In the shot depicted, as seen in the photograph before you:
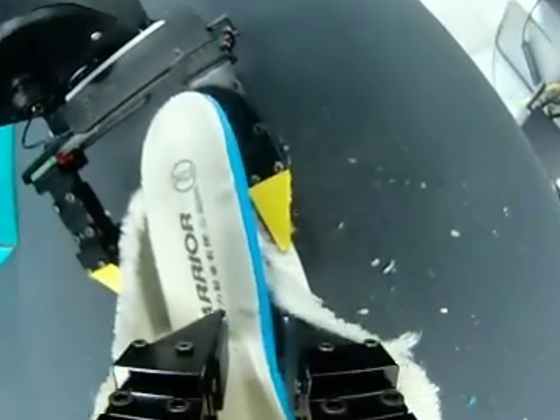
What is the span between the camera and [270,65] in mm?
190

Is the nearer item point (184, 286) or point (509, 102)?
point (184, 286)

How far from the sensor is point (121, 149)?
0.705 feet

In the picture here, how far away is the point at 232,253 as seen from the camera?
4.77 inches

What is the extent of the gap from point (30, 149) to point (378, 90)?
0.315 m

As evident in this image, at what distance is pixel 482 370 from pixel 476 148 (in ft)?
0.374

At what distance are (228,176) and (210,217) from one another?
1.7 cm

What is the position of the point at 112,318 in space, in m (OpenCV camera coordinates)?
(-0.113, 0.075, 0.196)

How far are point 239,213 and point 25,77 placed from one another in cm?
9.2

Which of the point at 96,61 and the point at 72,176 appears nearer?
the point at 96,61

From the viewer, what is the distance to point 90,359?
0.198m

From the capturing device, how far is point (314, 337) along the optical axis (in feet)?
0.329

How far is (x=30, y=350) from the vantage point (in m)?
0.221

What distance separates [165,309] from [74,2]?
0.421 ft

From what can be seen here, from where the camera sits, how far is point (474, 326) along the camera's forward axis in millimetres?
136

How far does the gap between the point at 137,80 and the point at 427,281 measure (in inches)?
6.18

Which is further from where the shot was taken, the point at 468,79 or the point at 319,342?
the point at 468,79

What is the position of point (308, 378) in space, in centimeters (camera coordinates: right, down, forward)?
(0.8, 4.6, 8.2)

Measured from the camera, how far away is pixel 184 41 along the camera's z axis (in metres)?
0.111

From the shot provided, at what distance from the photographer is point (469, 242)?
0.144 m

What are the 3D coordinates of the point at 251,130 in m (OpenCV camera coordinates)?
(-0.011, -0.032, 0.131)

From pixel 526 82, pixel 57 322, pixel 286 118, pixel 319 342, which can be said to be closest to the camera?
pixel 319 342

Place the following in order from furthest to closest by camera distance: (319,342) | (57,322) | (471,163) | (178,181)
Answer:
(57,322) > (471,163) > (178,181) > (319,342)
